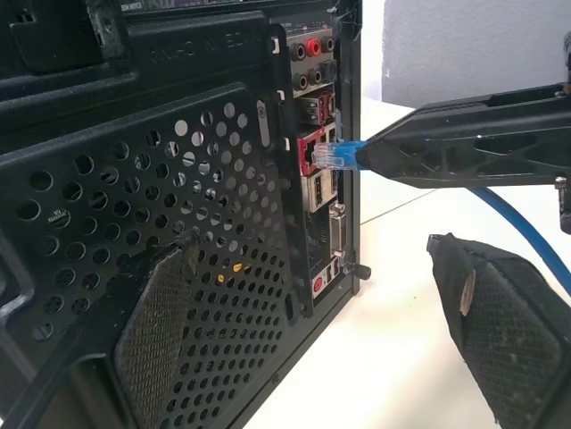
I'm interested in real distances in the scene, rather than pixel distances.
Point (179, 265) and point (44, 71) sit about 6 cm from each other.
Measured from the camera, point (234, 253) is 15 cm away.
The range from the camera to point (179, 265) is 9 cm.
